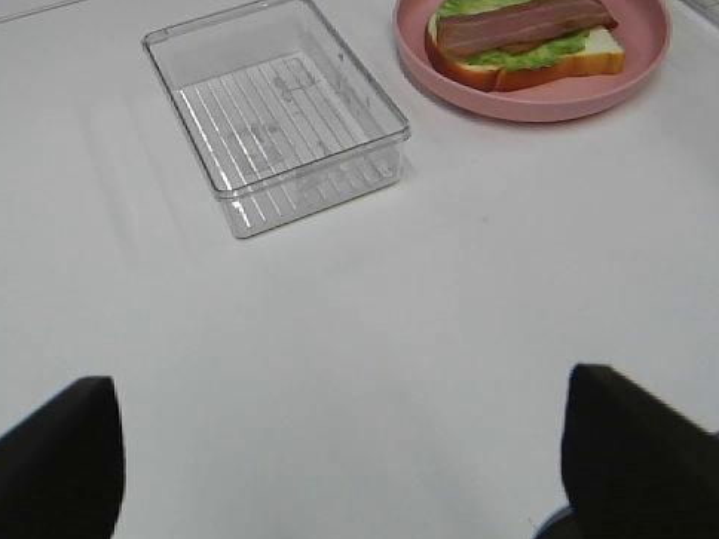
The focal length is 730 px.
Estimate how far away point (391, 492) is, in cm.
36.1
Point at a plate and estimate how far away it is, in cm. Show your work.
Position in the image: (639, 9)
Opposite edges: (395, 33), (669, 33)
Apparent size = 669 - 395 = 274 px
Physical size: about 20.4 cm
Distance from the camera = focal length * physical size / apparent size = 730 * 20.4 / 274 = 54.4 cm
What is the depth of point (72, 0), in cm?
67.5
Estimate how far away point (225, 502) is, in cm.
36.2
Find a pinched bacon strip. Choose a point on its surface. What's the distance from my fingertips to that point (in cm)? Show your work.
Where the fingertips would meet: pixel (337, 421), depth: about 12.1 cm
Pinched bacon strip: pixel (520, 27), depth: about 55.6 cm
Ahead = object depth - fingertip depth = 55.6 - 12.1 = 43.5 cm
Right of the fingertips: about 13.8 cm
Down from the fingertips: about -18.4 cm
Total distance = sqrt(ahead^2 + right^2 + down^2) = sqrt(43.5^2 + 13.8^2 + (-18.4)^2) = 49.2 cm
